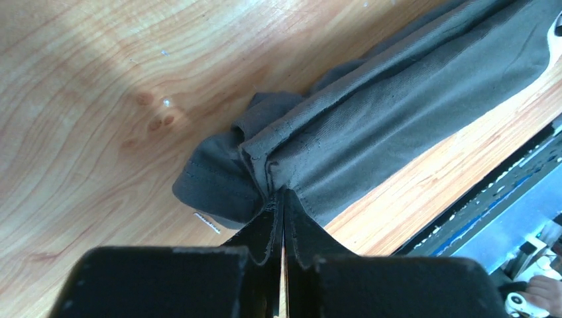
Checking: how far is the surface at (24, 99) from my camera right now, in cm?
8.2 centimetres, roughly.
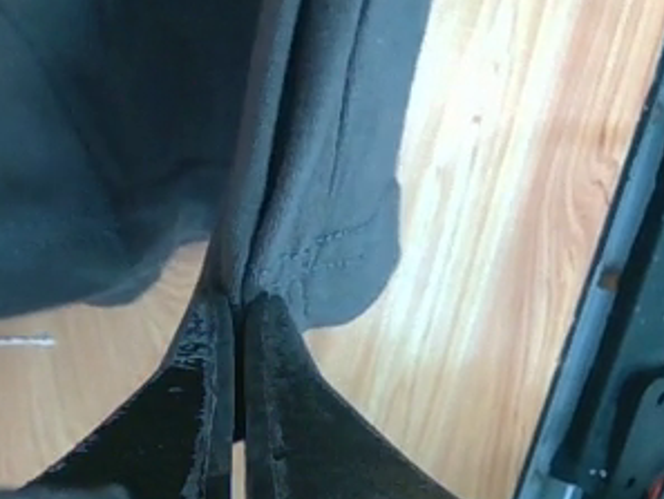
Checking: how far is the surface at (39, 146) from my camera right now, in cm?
18.0 centimetres, roughly.
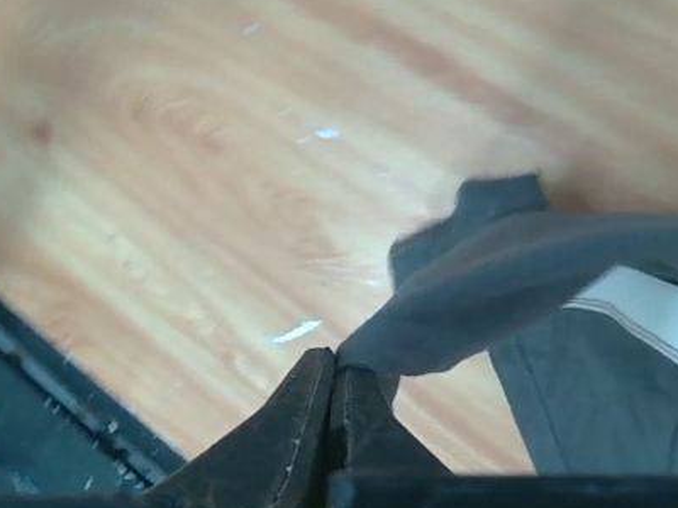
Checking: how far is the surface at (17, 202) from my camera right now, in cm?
47.4 centimetres, roughly.
